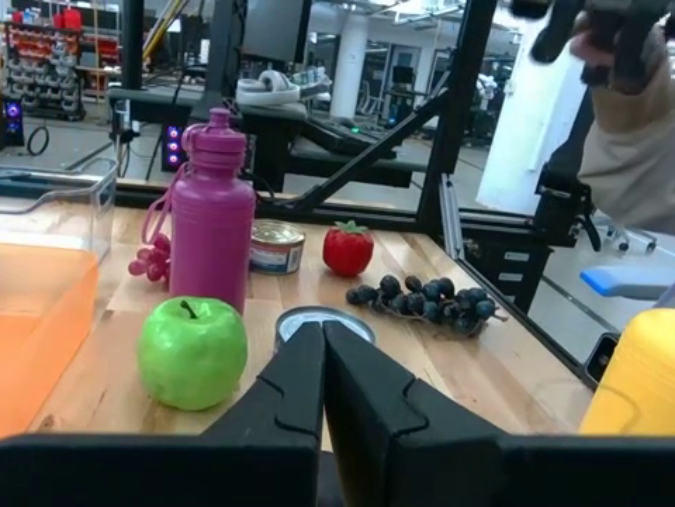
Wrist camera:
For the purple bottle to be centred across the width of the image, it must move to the right.
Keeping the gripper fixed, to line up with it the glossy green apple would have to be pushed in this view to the right.
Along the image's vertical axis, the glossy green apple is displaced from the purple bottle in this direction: down.
